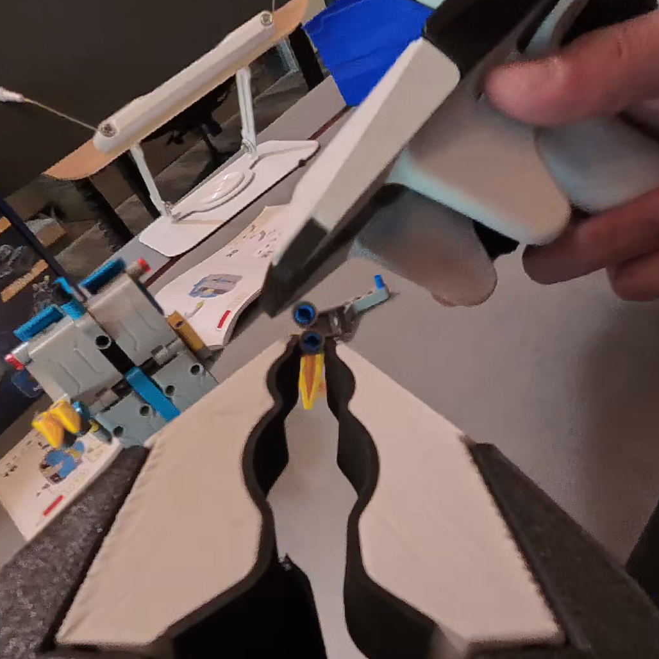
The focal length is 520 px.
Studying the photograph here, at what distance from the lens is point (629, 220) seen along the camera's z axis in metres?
0.17

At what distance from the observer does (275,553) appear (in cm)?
7.7

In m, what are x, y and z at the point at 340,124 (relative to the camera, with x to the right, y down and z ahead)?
(0.012, -0.243, 0.671)

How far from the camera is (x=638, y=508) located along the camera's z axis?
17.7 cm

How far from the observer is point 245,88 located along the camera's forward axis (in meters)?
0.60

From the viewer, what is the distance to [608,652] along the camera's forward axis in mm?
58

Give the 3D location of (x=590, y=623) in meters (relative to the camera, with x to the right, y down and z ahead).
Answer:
(0.033, 0.038, 0.062)

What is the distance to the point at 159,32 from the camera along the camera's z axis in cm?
51.5

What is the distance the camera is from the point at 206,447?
9.2 cm

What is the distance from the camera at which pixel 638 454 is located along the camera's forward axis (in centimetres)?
19.1

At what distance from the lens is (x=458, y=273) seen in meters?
0.17
